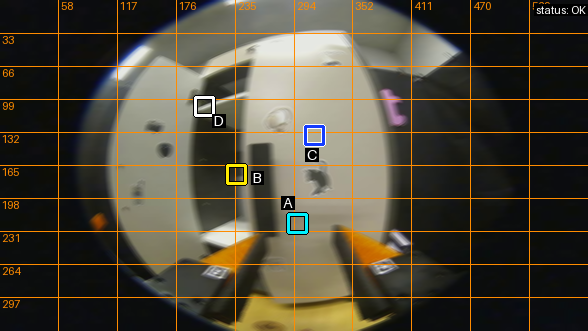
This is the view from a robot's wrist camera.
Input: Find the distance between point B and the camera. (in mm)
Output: 625
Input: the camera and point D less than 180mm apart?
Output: no
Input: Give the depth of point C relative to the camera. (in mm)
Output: 237
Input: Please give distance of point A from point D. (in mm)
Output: 452
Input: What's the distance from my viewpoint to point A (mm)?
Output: 238
